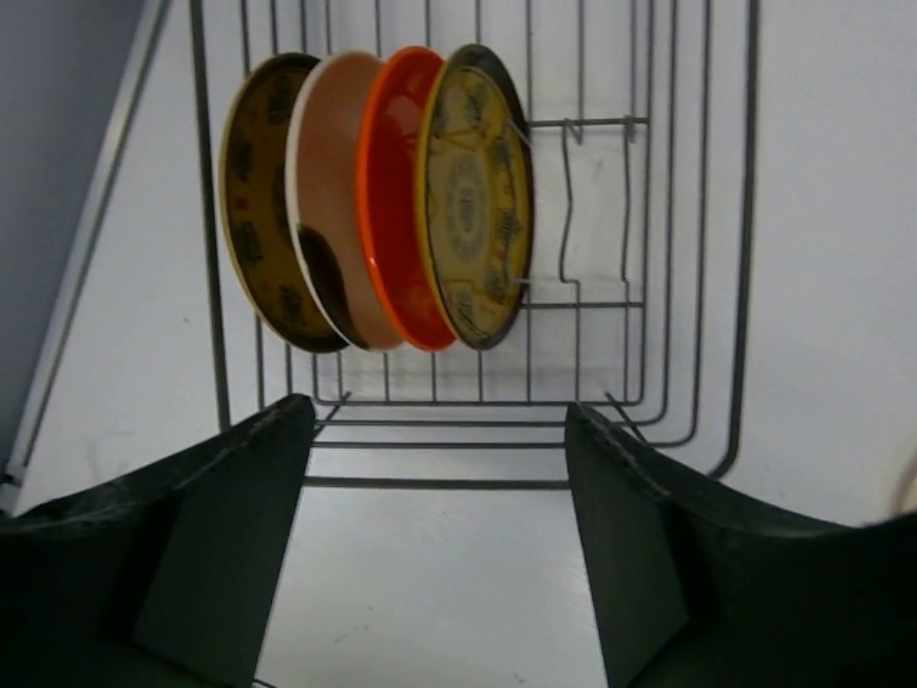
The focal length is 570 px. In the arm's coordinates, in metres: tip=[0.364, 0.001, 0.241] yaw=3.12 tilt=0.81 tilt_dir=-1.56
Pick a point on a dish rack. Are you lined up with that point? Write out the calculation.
Dish rack: at (625, 304)
Where the gripper would land, going straight down: (465, 349)
Gap right in the image: about 0.104 m
Gap up in the image: about 0.029 m
Image right, in the arm's axes = (cos(yaw), sin(yaw)) = (cos(3.12), sin(3.12)) = (-1.000, 0.022)
Image up, in the arm's axes = (-sin(yaw), cos(yaw)) = (-0.022, -1.000)
Move = gap right * image right + gap up * image up = 0.104 * (-1.000, 0.022) + 0.029 * (-0.022, -1.000) = (-0.105, -0.027) m
Target = tip + move = (0.364, 0.001) + (-0.105, -0.027) = (0.259, -0.026) m
Length of the move = sqrt((-0.105)^2 + (-0.027)^2) = 0.108 m
Lined up (within 0.02 m)? 0.108 >= 0.02, so no
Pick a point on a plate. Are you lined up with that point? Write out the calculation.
Plate: at (252, 201)
Where the gripper would land, going straight down: (465, 349)
Gap right in the image: about -0.095 m
Gap up in the image: about 0.076 m
Image right, in the arm's axes = (cos(yaw), sin(yaw)) = (cos(3.12), sin(3.12)) = (-1.000, 0.022)
Image up, in the arm's axes = (-sin(yaw), cos(yaw)) = (-0.022, -1.000)
Move = gap right * image right + gap up * image up = -0.095 * (-1.000, 0.022) + 0.076 * (-0.022, -1.000) = (0.093, -0.078) m
Target = tip + move = (0.364, 0.001) + (0.093, -0.078) = (0.457, -0.077) m
Length of the move = sqrt(0.093^2 + (-0.078)^2) = 0.121 m
Lined up (within 0.02 m)? 0.121 >= 0.02, so no
